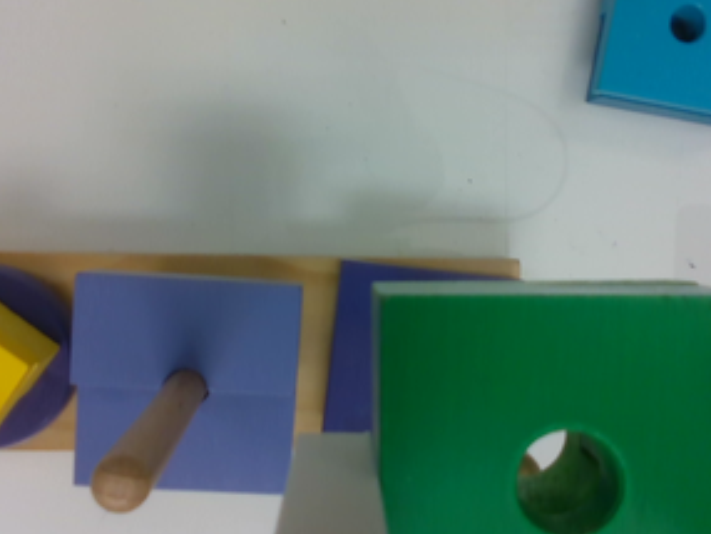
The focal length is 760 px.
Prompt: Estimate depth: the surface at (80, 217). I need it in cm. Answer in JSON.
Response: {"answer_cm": 34.5}

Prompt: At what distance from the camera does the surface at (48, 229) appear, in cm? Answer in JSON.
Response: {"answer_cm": 34.4}

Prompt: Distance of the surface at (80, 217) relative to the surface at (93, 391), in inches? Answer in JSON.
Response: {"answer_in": 4.3}

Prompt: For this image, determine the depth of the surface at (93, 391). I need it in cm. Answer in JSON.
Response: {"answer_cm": 26.5}

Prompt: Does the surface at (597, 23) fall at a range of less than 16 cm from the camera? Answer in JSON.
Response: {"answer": false}

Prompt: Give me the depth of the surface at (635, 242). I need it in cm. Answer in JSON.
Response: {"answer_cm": 35.9}

